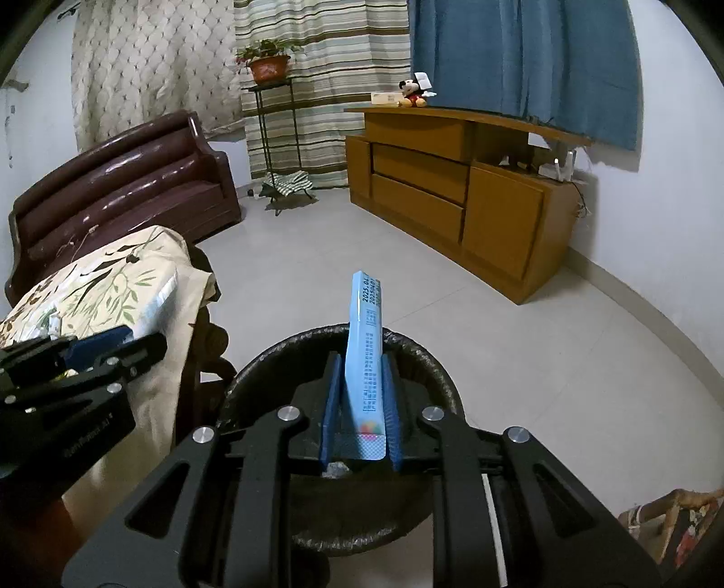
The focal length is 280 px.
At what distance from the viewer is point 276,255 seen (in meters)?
1.429

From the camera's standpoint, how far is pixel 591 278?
1.073 meters

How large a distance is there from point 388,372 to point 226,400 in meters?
0.239

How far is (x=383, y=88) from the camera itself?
1619mm

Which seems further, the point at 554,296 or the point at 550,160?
the point at 554,296

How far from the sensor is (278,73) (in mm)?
1336

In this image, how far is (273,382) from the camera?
0.310 m

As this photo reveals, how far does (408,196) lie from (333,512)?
4.430 ft

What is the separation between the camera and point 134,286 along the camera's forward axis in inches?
8.96

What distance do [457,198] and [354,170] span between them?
857mm

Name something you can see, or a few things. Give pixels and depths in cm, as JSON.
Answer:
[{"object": "wooden cabinet", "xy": [457, 195], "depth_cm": 106.4}, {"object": "plant stand", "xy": [262, 131], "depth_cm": 174.1}, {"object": "upright light blue flat pack", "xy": [368, 358], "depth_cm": 11.6}, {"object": "bin", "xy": [421, 358], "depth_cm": 27.2}]

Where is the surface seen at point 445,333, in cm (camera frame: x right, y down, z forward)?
(29.3, 14.3, 93.9)

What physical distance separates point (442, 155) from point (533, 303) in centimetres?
71.3

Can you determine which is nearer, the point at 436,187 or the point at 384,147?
the point at 436,187

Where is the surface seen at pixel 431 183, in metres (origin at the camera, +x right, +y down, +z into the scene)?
(0.311, -0.490, 1.166)

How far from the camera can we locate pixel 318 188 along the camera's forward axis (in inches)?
85.85

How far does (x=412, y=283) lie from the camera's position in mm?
1168

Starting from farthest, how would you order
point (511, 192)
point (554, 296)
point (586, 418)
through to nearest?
point (554, 296) > point (511, 192) > point (586, 418)
